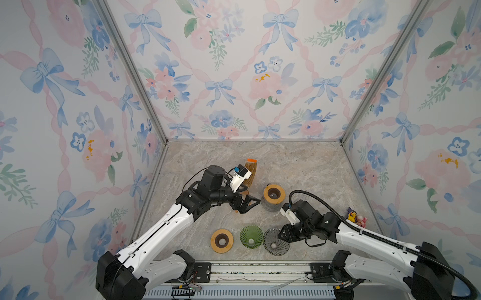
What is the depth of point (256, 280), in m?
0.739
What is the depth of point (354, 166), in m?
1.187
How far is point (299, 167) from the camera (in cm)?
111.6
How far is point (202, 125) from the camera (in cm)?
119.5
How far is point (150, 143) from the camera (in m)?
1.120
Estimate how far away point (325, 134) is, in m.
1.266
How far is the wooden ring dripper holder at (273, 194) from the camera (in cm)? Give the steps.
Edge pixels: (266, 201), (280, 187)
Real span ≈ 9.7 cm
Apparent span = √((280 − 266)² + (201 − 187)²) = 20 px
Focal length ≈ 190 px
Distance from the camera = focal length × real span / apparent span = 190 × 9.7 / 20 = 92.1 cm
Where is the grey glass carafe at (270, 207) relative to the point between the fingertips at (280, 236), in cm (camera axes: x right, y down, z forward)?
-3.1, -10.0, 9.8
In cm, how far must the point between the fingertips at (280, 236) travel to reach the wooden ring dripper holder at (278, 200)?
15.2
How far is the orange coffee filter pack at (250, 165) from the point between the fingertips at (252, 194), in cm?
30.8
